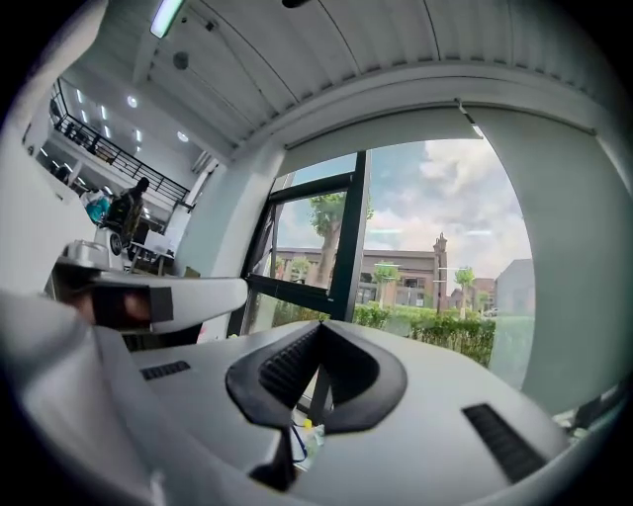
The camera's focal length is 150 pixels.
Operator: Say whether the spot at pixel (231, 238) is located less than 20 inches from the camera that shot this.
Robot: nope
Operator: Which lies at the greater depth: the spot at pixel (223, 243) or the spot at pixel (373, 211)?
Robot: spot at pixel (223, 243)
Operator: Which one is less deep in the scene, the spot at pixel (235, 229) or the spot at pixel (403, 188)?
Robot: spot at pixel (403, 188)
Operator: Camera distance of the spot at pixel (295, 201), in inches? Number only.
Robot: 50.1
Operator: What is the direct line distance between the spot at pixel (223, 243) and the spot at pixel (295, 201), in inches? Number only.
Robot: 27.5
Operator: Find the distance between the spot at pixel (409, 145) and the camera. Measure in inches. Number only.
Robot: 30.1
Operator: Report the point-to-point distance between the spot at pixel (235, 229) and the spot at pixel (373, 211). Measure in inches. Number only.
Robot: 41.7
